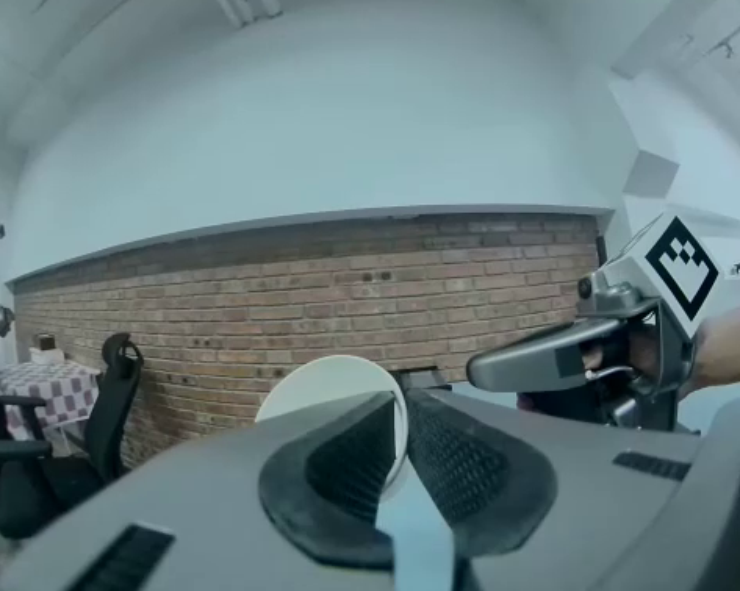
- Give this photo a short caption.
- Gripper's view in a brick-walled room
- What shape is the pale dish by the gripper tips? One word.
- Round
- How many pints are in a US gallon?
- 8 pints
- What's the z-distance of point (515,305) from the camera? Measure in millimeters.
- 859 mm
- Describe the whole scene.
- A wide-angle view looks past dark, textured gripper fingers towards a pale dish, with a brick wall and a white upper wall behind. On the right, a hand holds another grey device with a black-and-white marker on it. On the left are a black office chair and a table with a checked cloth.
